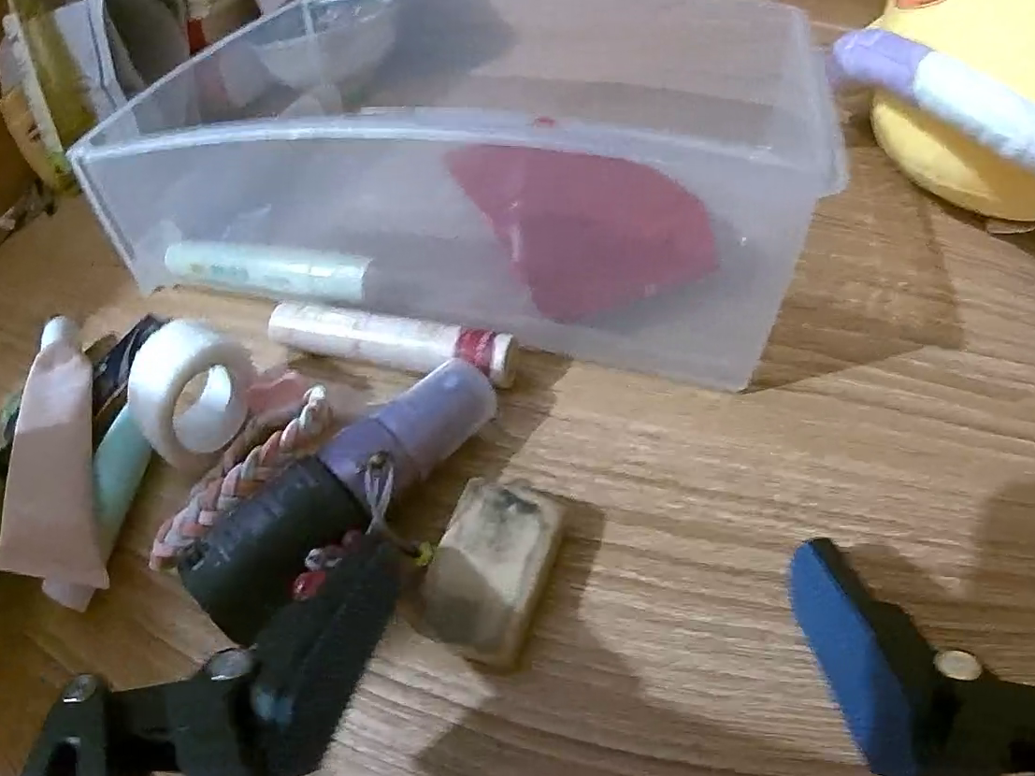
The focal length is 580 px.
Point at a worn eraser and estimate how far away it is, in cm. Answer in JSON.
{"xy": [495, 580], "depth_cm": 11.9}
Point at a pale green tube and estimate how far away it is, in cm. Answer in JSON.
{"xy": [263, 265], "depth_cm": 17.2}
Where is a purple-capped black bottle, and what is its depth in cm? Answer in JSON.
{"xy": [348, 484], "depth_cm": 12.0}
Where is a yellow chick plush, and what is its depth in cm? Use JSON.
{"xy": [1023, 28], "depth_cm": 13.2}
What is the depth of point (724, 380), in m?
0.159
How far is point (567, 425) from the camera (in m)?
0.156
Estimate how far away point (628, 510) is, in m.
0.140
